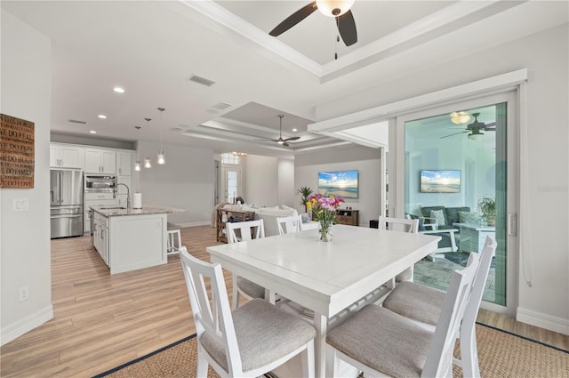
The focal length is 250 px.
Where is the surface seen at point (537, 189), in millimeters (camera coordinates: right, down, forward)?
(2241, 8, 2201)

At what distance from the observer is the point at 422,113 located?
9.83ft

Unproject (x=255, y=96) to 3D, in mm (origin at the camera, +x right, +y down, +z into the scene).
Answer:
(-432, -1383, 3717)

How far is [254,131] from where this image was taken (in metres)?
7.15

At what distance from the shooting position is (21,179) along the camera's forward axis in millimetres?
2092

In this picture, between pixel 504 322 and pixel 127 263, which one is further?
pixel 127 263

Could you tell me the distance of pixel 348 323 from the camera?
1.27 m

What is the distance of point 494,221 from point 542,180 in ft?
1.82

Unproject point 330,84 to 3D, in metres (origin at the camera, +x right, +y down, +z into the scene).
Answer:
(0.60, -1.38, 3.26)

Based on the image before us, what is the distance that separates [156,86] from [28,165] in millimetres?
1800

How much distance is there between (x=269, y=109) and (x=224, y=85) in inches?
85.5

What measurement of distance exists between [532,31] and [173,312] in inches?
166

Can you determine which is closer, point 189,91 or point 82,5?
point 82,5

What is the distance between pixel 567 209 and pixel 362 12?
2418mm

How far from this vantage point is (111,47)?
96.6 inches

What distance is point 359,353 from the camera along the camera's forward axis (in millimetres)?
1093

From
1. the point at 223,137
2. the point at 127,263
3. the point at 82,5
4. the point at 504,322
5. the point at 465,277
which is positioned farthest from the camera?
the point at 223,137

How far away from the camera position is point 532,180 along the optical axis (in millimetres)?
2219

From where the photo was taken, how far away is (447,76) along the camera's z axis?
8.82 ft

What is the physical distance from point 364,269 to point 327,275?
222 millimetres

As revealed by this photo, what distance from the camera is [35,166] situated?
2225mm

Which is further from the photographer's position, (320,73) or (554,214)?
(320,73)

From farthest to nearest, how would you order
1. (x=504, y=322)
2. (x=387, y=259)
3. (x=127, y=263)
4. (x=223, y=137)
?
(x=223, y=137)
(x=127, y=263)
(x=504, y=322)
(x=387, y=259)
